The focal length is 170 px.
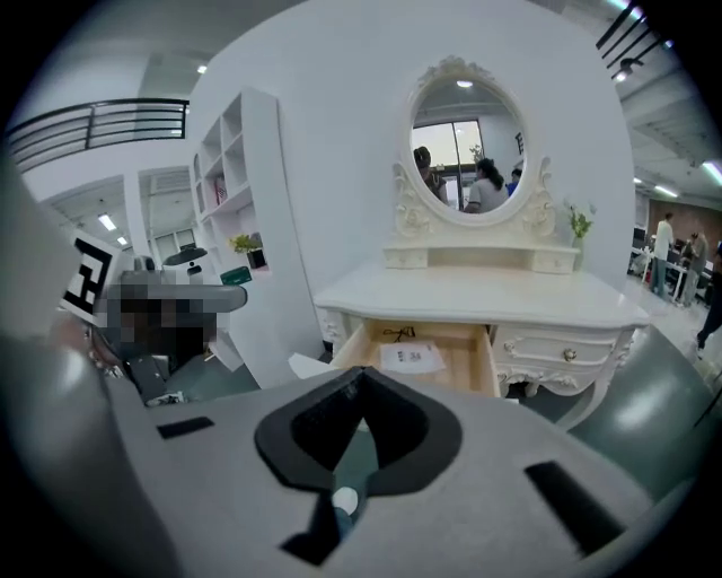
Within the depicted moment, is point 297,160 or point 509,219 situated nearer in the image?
point 509,219

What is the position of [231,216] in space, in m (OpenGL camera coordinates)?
(-1.115, 0.573, -1.179)

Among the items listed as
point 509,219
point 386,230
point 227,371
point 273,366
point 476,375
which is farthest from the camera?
point 227,371

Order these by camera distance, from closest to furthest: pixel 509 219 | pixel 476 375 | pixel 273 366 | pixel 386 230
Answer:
pixel 476 375 → pixel 509 219 → pixel 386 230 → pixel 273 366

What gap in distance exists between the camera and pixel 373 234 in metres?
0.81

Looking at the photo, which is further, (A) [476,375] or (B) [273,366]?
(B) [273,366]

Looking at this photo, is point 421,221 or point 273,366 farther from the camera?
point 273,366

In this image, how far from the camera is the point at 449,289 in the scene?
428 mm

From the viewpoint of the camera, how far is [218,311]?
13.5cm

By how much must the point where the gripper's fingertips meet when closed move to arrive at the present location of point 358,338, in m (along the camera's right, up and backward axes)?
(-0.003, -0.084, -0.299)

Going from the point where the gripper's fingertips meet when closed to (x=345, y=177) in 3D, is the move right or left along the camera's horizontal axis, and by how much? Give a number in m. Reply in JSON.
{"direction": "left", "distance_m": 0.074}

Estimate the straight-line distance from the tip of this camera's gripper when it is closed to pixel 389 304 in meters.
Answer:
0.30

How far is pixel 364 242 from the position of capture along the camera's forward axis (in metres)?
0.85

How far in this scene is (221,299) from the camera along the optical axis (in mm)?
138

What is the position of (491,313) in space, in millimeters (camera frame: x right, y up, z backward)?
(270, -63, -300)

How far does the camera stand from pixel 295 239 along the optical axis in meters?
1.02

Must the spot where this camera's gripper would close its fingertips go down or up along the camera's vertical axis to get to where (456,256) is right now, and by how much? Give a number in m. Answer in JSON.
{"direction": "up", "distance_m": 0.153}

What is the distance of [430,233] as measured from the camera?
0.65m

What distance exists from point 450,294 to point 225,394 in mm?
1608

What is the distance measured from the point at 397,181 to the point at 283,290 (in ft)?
2.80

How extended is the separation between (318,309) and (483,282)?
1.05m

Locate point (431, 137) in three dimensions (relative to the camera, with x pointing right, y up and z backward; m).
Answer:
(0.279, 0.588, -0.525)

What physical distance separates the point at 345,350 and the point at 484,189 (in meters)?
0.76

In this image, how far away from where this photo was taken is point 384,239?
0.80 metres

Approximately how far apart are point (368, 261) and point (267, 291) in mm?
581

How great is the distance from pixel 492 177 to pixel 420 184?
0.30 meters

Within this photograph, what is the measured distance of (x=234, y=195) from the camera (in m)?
0.81
